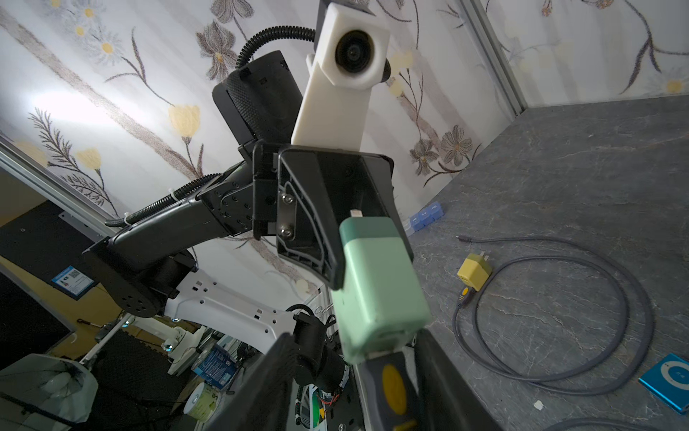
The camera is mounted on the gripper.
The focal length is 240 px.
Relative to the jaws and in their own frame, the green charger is 0.9 centimetres to the right, 2.5 centimetres up and 0.2 centimetres back.
